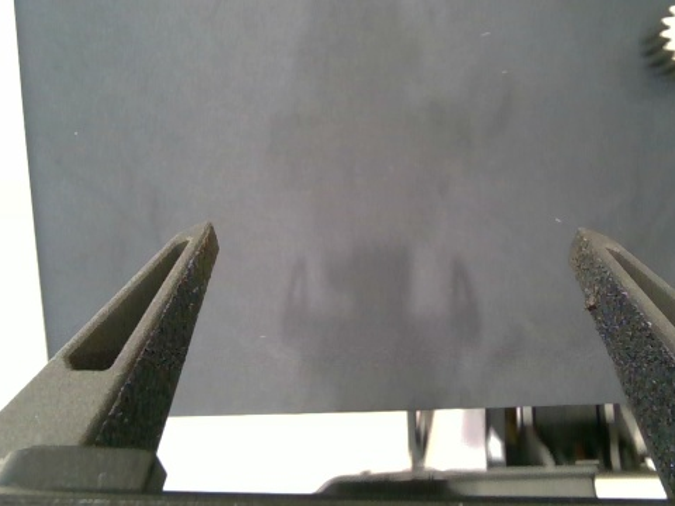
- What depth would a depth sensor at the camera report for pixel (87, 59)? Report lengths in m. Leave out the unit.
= 0.320
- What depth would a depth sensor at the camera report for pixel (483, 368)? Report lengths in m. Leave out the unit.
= 0.309
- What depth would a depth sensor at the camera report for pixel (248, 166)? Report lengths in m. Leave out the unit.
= 0.315
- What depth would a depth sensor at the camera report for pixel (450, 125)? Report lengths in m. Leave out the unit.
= 0.303
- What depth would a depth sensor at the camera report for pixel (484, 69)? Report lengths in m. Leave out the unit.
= 0.300
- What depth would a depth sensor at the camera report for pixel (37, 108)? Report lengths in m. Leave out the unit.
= 0.324
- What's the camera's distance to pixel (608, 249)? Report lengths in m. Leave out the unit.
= 0.110
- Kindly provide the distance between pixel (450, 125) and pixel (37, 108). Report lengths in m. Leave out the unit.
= 0.286
